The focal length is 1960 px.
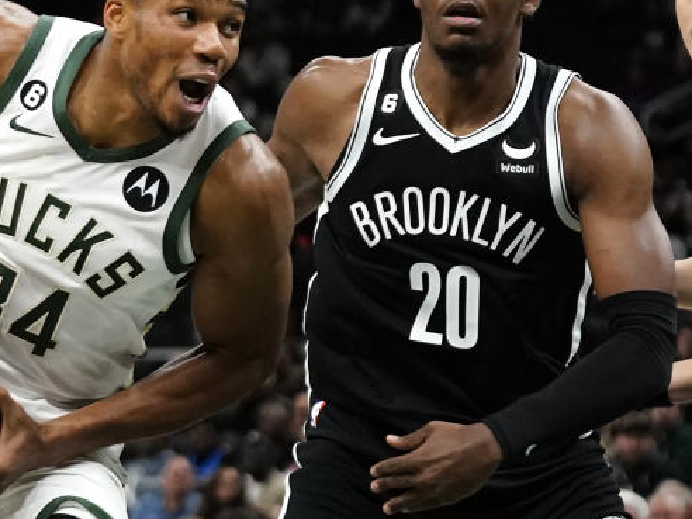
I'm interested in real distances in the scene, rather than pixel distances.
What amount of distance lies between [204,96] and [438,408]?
901 millimetres

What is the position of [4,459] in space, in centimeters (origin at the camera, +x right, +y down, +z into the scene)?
(-76, 44, 439)

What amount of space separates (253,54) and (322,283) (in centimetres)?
1321

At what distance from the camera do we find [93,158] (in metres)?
4.58

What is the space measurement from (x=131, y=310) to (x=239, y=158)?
45 cm

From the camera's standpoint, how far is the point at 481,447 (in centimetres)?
414

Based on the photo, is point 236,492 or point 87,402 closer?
point 87,402

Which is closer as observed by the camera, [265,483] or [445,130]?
[445,130]

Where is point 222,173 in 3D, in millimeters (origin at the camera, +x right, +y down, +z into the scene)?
(-286, -199, 4561)

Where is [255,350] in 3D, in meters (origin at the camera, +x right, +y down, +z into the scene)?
(-0.22, 0.22, 4.70)

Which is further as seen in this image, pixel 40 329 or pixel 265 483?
pixel 265 483

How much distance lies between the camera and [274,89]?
17074 mm

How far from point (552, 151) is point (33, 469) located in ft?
4.60

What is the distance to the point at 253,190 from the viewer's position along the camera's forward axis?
14.9 ft

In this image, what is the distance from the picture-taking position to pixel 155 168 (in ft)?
15.0

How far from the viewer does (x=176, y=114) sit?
450 cm

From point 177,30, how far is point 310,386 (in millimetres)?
943

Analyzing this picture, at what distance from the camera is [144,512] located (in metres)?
11.6

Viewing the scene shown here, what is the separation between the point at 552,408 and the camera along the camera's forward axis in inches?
166

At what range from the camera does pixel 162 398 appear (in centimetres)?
463

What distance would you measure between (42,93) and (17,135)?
0.12 meters
